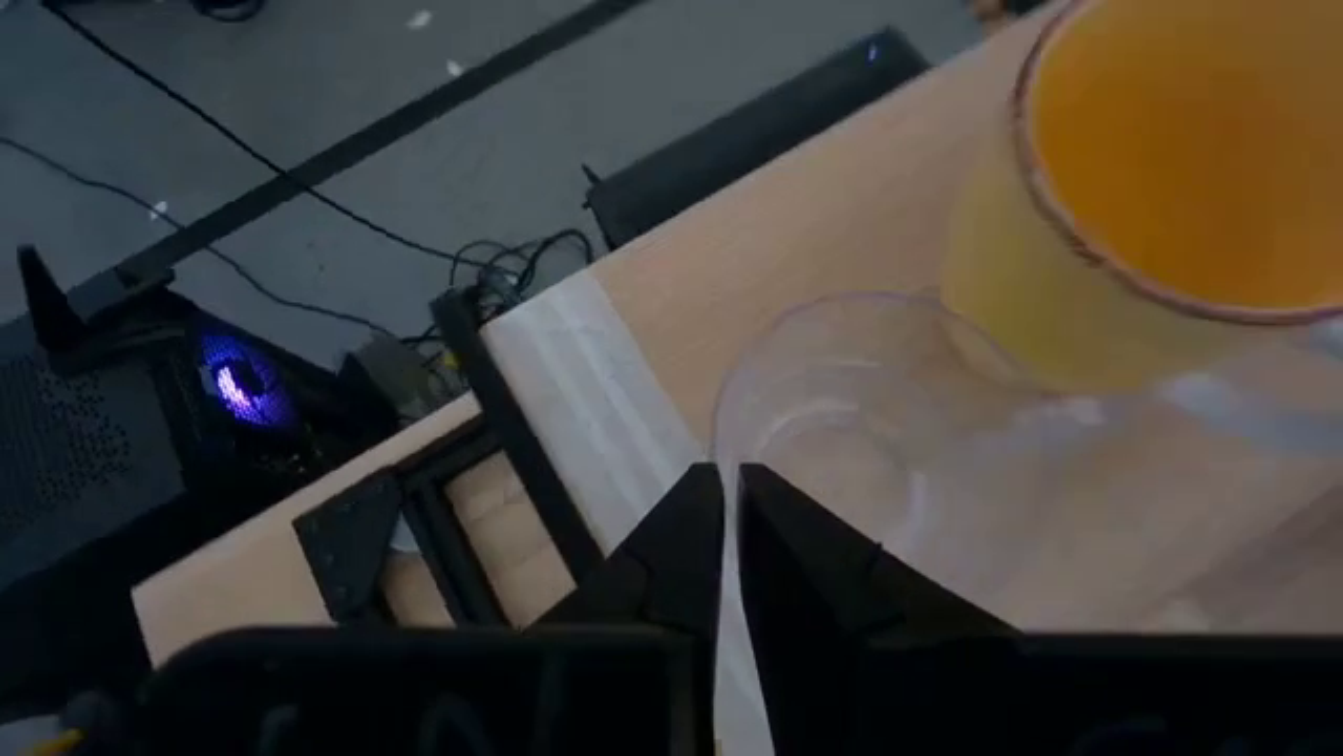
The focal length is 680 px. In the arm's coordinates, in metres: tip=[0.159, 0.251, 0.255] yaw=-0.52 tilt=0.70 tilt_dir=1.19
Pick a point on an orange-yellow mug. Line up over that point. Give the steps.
Orange-yellow mug: pixel (1201, 196)
Going straight down, the gripper lands at: (749, 565)
Offset right in the picture ≈ 0.107 m
Offset up in the picture ≈ 0.074 m
Picture right, in the arm's axes = (cos(yaw), sin(yaw)) = (cos(-0.52), sin(-0.52)) = (0.868, -0.497)
Picture up, in the arm's axes = (-sin(yaw), cos(yaw)) = (0.497, 0.868)
Move = offset right × picture right + offset up × picture up = 0.107 × (0.868, -0.497) + 0.074 × (0.497, 0.868) = (0.130, 0.011) m
New position = tip + move = (0.159, 0.251) + (0.130, 0.011) = (0.289, 0.262) m
Distance to move = √(0.130² + 0.011²) = 0.130 m
Lined up to begin with (within 0.02 m)? 0.130 ≥ 0.02, so no
